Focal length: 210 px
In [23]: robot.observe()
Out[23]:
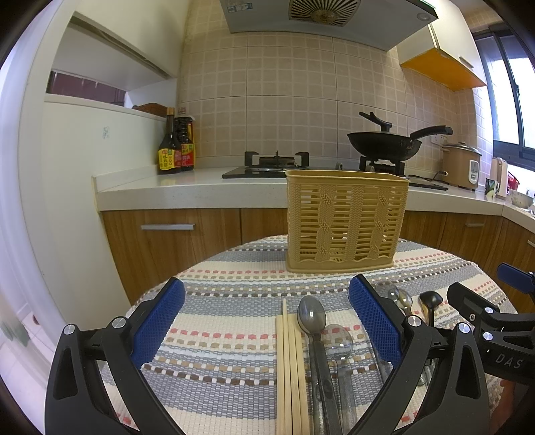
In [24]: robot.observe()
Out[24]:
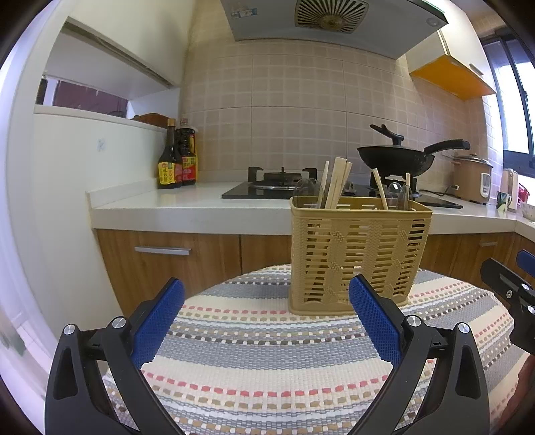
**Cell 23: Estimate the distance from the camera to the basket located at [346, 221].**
10.7 inches

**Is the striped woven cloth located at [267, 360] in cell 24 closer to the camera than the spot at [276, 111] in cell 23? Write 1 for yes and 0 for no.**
1

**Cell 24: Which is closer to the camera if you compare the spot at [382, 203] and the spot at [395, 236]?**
The spot at [395, 236]

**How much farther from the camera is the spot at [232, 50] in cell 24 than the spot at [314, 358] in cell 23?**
23.4 inches

